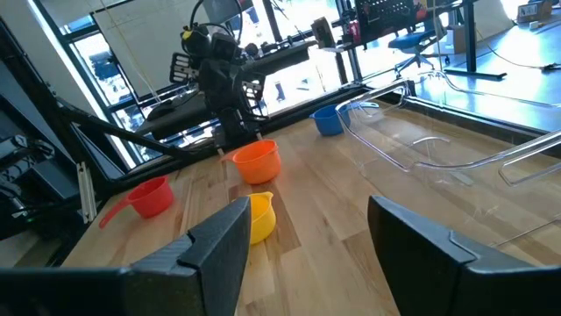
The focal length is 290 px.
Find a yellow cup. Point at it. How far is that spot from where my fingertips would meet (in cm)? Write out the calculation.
Where the fingertips would meet: pixel (313, 208), depth ~ 10.9 cm
Yellow cup: pixel (264, 218), depth ~ 36.7 cm
Forward = object depth - fingertip depth = 36.7 - 10.9 = 25.8 cm
Right of the fingertips ~ -3.9 cm
Down from the fingertips ~ 5.7 cm
Distance = sqrt(forward**2 + right**2 + down**2) = sqrt(25.8**2 + (-3.9)**2 + 5.7**2) = 26.7 cm
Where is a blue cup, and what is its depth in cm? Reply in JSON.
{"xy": [328, 123], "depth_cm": 59.7}
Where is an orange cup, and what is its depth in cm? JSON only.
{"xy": [261, 162], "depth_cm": 50.0}
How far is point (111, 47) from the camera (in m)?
3.186
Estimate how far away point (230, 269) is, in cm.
7.9
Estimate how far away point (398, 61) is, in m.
3.573
